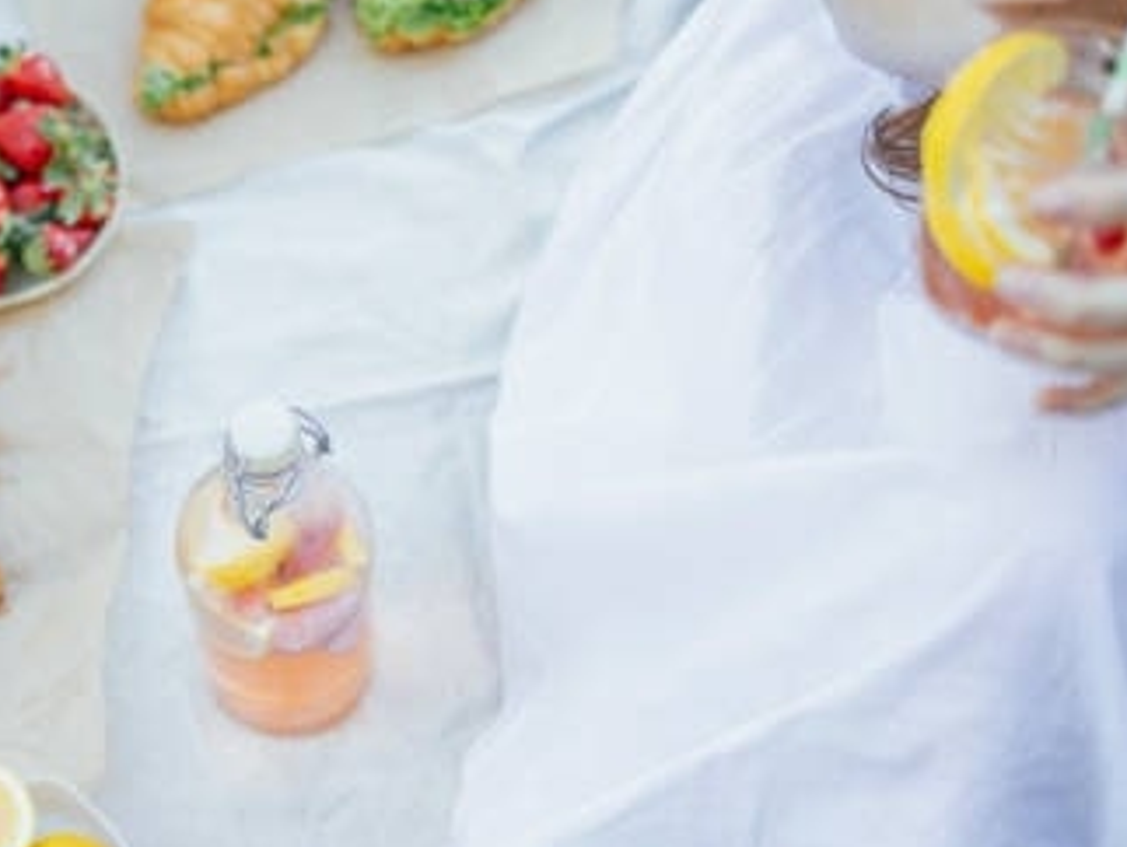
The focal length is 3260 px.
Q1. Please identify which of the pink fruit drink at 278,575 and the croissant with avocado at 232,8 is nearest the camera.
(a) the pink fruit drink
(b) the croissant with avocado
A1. (a) the pink fruit drink

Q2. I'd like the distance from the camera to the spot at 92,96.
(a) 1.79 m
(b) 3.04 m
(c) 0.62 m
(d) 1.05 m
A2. (a) 1.79 m

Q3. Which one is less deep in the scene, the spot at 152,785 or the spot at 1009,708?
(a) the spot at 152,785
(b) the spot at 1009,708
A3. (b) the spot at 1009,708

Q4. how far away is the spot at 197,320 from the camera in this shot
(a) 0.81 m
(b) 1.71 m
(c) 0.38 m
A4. (b) 1.71 m

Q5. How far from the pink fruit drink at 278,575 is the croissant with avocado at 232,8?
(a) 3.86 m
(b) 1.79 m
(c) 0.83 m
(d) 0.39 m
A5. (d) 0.39 m

